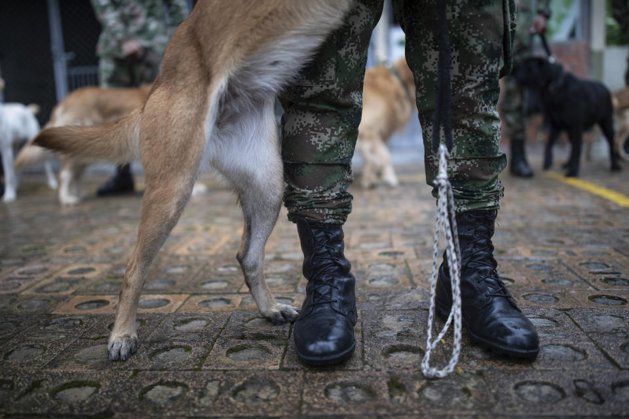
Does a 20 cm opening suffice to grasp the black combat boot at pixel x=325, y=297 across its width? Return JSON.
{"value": true}
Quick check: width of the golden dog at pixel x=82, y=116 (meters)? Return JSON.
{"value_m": 0.290}
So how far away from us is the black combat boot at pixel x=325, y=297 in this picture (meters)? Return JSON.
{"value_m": 1.326}
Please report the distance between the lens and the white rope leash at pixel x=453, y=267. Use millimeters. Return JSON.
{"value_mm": 1205}
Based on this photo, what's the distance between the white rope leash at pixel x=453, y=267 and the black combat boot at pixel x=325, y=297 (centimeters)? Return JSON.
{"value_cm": 25.7}
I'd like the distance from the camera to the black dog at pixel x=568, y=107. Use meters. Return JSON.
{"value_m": 3.342}
